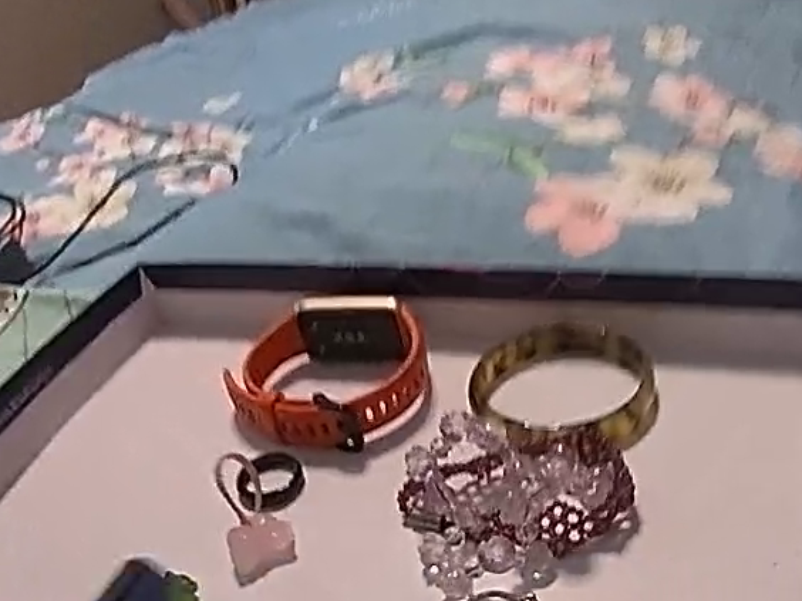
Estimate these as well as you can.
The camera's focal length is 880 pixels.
Is the width of the orange watch small enough for fingers that open to 1 in? Write 1 for yes and 0 for no.
0
To get the orange watch onto the pink charm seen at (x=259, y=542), is the required image direction down or up?
down
Say right or left: which way should the pink charm move to be centred horizontally in this photo?
right
